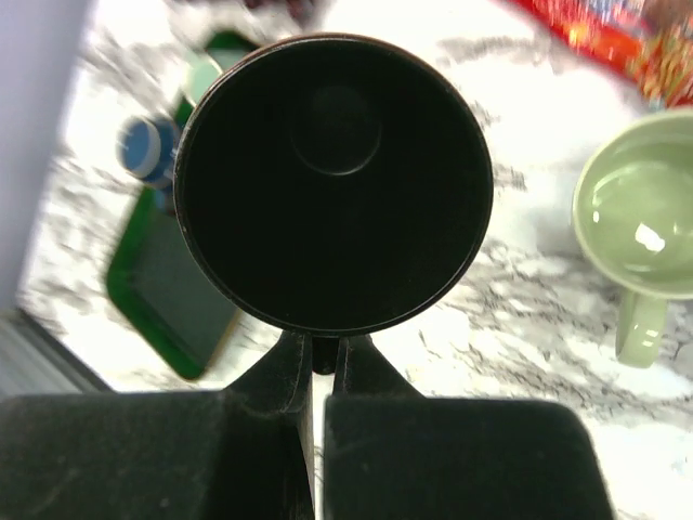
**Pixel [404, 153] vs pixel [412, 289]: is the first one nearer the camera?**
no

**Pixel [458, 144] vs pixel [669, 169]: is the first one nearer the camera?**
yes

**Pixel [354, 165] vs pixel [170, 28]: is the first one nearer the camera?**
yes

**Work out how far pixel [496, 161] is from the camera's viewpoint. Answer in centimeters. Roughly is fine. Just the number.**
31

